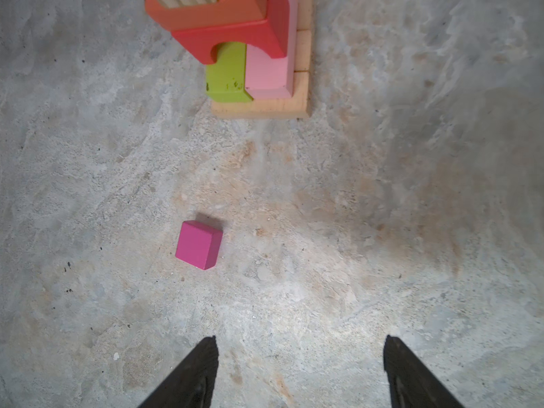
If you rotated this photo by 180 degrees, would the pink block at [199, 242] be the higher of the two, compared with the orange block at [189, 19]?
yes

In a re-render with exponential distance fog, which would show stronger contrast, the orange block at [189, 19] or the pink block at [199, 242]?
the orange block

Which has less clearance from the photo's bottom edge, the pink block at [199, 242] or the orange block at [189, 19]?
the pink block

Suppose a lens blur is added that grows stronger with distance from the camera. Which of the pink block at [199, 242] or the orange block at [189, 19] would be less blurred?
the orange block

